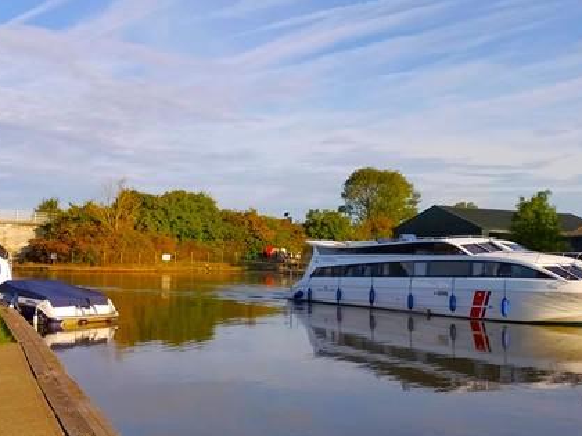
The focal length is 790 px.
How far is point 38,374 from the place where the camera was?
40.2 feet

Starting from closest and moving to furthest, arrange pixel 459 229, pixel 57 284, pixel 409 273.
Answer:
pixel 57 284 → pixel 409 273 → pixel 459 229

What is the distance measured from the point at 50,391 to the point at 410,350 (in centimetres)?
1149

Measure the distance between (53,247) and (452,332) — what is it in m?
61.7

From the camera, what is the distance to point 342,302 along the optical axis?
35.0m

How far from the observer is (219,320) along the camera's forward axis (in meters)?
27.8

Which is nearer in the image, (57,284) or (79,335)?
(79,335)

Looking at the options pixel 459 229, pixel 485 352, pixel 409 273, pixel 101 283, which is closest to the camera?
pixel 485 352

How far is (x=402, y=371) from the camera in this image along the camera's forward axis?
16911mm

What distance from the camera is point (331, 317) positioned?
30.0m

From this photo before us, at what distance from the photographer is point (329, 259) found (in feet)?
121

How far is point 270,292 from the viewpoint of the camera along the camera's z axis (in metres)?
43.3

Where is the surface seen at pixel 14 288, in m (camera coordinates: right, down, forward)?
(-9.35, 2.39, 26.45)

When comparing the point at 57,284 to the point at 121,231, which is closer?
the point at 57,284

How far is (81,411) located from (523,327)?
19.3 metres

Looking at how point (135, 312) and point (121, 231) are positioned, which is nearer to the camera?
point (135, 312)

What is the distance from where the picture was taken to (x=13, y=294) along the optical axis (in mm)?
26252

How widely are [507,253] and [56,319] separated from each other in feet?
51.9

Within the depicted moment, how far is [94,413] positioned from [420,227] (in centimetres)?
6104

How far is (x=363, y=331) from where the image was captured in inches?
991

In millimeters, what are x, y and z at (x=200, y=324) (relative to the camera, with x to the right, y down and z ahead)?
(-3015, 3545, 26188)

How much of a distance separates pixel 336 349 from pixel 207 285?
2978 cm

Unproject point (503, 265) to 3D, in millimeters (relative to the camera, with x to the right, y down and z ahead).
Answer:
(7340, 1628, 27617)
